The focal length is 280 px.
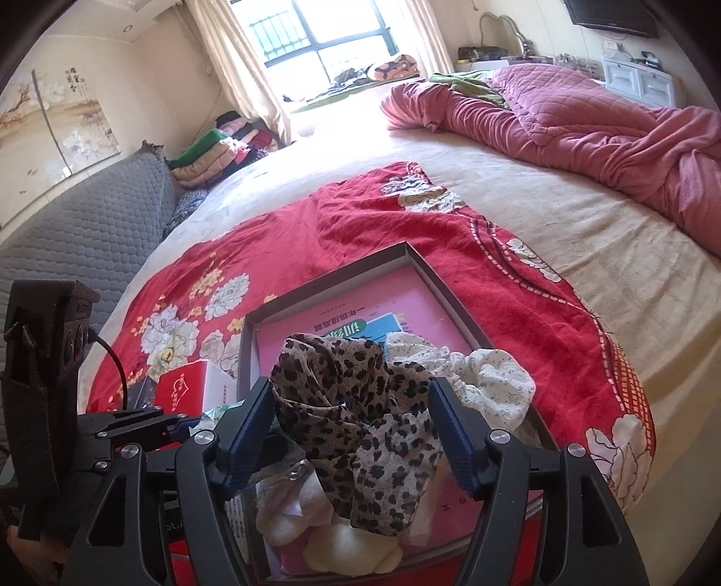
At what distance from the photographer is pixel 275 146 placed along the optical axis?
83.15 inches

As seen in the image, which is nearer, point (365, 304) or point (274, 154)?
point (365, 304)

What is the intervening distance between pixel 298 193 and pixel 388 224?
0.43 m

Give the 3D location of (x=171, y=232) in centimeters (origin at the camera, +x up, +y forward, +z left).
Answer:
(39.7, 118.0, 95.5)

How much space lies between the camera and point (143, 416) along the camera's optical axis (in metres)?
0.14

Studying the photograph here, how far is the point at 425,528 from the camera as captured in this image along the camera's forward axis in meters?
0.11

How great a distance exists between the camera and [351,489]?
0.12 m

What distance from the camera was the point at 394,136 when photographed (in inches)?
33.52

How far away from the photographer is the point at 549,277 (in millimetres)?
236

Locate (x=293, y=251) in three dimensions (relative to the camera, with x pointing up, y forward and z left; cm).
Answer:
(10.2, 47.9, 10.9)

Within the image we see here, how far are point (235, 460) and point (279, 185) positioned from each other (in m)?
0.95

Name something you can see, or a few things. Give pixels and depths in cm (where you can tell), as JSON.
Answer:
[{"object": "white floral scrunchie", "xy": [487, 383], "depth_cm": 15.4}, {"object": "rumpled pink quilt", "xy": [586, 126]}, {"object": "leopard-print scrunchie", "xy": [355, 405], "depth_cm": 13.6}, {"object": "wide bed", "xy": [563, 235], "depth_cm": 27.8}]

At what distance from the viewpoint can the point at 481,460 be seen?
2.69 inches

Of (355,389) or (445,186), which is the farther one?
(445,186)

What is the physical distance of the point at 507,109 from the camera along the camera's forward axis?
53.9cm

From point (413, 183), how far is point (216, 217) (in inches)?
29.58

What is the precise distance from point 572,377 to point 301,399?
0.21m
